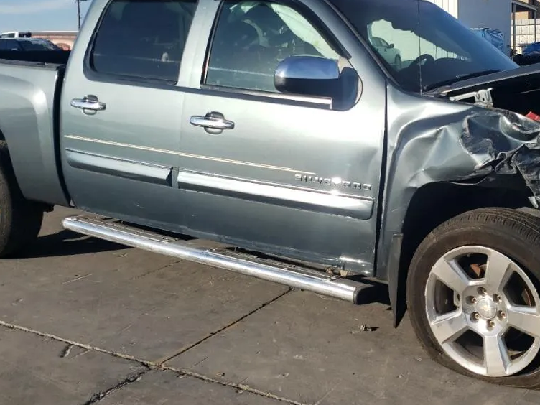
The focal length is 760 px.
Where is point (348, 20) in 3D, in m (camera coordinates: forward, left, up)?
(3.87, -0.40, 0.94)

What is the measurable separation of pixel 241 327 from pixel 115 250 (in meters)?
1.83

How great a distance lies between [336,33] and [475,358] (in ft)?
5.65

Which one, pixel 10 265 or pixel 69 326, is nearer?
pixel 69 326

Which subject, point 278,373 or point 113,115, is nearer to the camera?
point 278,373

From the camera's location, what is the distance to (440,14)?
15.5ft

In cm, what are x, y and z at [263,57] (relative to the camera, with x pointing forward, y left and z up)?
(407, 4, 78)

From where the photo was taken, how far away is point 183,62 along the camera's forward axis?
4331mm

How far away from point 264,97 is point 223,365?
135 centimetres

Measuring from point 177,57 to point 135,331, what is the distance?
1.54 m

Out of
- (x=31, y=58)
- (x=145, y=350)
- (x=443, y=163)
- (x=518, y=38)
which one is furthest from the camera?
(x=518, y=38)

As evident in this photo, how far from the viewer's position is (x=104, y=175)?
4661mm

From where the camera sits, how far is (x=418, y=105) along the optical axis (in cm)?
347

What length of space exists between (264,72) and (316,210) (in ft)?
2.71

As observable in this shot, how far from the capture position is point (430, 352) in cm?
357

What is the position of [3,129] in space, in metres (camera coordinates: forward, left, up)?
(5.14, 1.73, 0.48)

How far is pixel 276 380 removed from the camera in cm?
356

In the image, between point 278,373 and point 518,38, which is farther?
point 518,38

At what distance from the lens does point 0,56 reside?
20.5 feet

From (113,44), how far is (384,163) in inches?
83.2

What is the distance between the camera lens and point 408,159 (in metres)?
3.46

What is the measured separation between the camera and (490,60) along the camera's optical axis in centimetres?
437

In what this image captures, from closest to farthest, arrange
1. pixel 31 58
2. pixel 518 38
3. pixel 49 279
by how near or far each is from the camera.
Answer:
pixel 49 279 → pixel 31 58 → pixel 518 38
